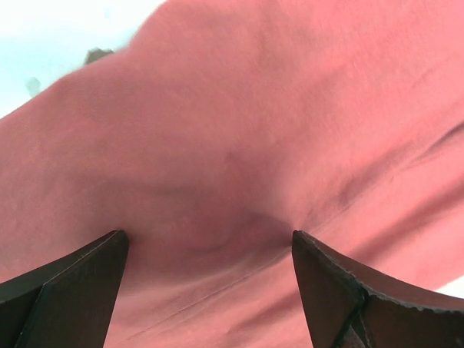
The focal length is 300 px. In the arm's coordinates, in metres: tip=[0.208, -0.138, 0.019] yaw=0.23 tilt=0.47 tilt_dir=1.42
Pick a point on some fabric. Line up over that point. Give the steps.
Fabric: pixel (247, 122)
Spot straight below the gripper: (207, 232)
Error right in the image ≈ 0.020 m
Error up in the image ≈ 0.054 m
Image right, in the arm's axes = (cos(yaw), sin(yaw)) = (cos(0.23), sin(0.23)) = (0.974, 0.228)
Image up, in the arm's axes = (-sin(yaw), cos(yaw)) = (-0.228, 0.974)
Move = error right · image right + error up · image up = 0.020 · (0.974, 0.228) + 0.054 · (-0.228, 0.974) = (0.007, 0.057) m
Goal = tip + move = (0.208, -0.138) + (0.007, 0.057) = (0.215, -0.081) m
Length of the move = √(0.007² + 0.057²) = 0.057 m
Lined up to begin with (within 0.02 m)? 0.057 ≥ 0.02, so no
